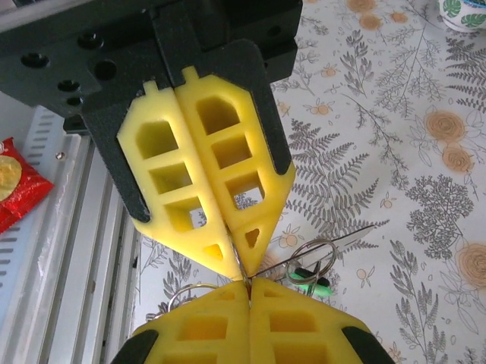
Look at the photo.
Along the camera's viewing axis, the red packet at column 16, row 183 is 11.8 in out.
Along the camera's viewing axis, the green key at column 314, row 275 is 10.0 in out.
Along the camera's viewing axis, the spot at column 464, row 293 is 9.7 in out.
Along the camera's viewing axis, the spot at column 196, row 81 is 3.2 in out.
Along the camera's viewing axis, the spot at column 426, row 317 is 9.5 in out.
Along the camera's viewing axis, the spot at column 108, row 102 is 3.2 in out.
